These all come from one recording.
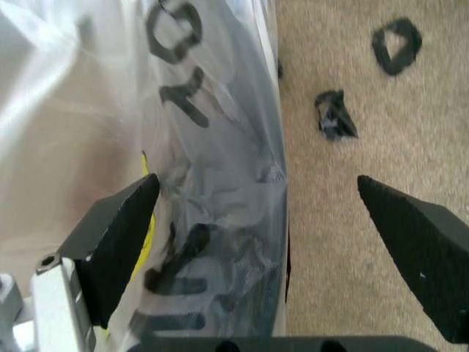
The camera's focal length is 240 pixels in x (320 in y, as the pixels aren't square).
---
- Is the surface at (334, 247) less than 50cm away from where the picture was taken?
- Yes.
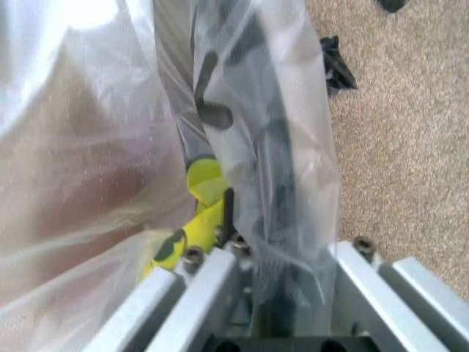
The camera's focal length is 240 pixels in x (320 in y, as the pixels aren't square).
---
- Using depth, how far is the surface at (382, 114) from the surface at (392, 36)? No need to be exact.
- approx 8cm
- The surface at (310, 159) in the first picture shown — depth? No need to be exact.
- Approximately 35cm.
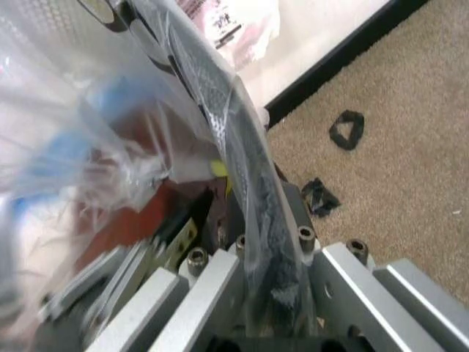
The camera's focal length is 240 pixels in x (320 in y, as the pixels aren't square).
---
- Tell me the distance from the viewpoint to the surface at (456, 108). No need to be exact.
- 38cm.
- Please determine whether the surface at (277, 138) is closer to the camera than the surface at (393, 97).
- No.
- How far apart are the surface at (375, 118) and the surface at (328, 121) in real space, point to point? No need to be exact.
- 9cm or so.
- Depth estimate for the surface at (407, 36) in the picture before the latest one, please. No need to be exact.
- Roughly 30cm.
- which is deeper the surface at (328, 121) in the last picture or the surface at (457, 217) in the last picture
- The surface at (328, 121) in the last picture is deeper.
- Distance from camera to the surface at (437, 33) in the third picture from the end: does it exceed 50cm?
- No.
